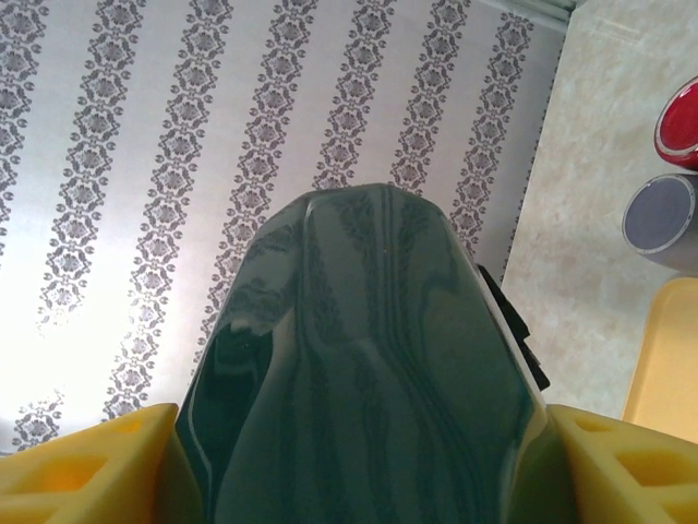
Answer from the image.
Checking point column 447, row 472 against the grey mug at column 660, row 213, the farther from the camera turns out to be the grey mug at column 660, row 213.
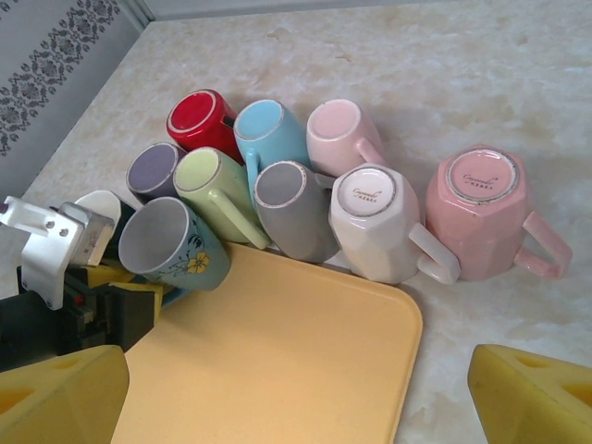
Checking the orange tray at column 277, row 351 against point column 137, row 44, the farther from the camera turns out to be point column 137, row 44.
